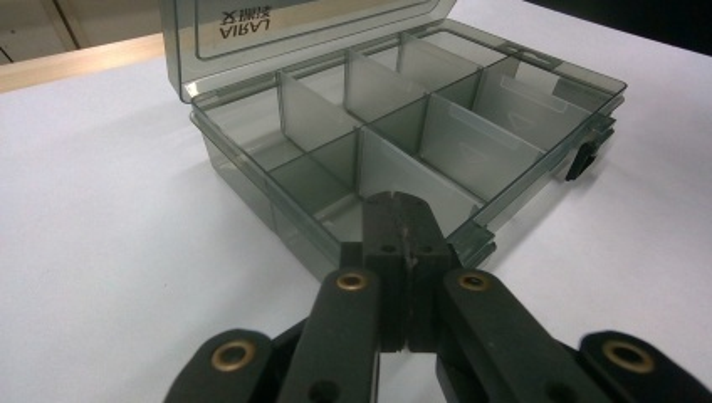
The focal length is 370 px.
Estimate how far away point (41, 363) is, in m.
0.122
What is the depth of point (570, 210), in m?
0.190
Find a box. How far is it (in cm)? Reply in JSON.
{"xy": [360, 98], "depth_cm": 22.3}
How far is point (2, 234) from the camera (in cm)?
15.7
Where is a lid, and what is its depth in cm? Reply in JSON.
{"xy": [234, 39], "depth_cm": 15.4}
